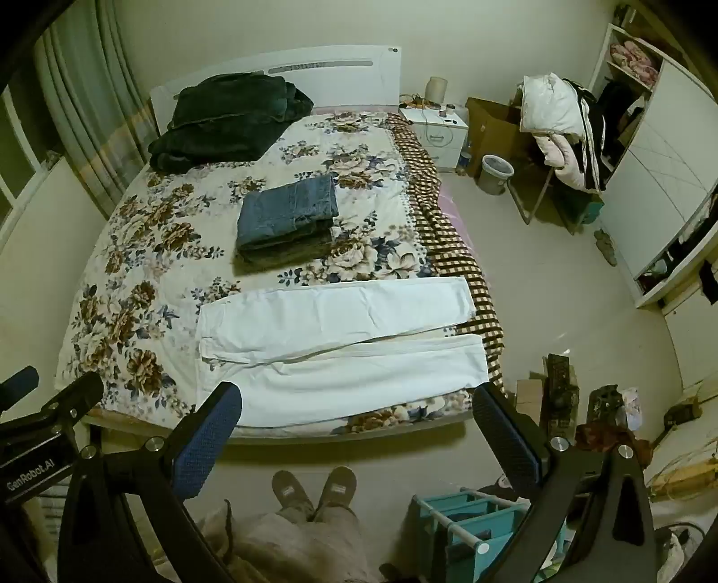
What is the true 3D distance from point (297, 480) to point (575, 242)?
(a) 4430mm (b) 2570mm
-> b
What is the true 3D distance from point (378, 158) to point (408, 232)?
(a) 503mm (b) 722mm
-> a
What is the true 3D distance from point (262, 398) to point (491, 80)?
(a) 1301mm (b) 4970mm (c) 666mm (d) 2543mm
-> d
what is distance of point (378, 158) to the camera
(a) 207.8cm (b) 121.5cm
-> b
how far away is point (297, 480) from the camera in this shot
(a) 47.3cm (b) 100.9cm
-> b
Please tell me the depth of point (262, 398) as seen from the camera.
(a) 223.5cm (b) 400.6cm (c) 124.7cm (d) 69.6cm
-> d
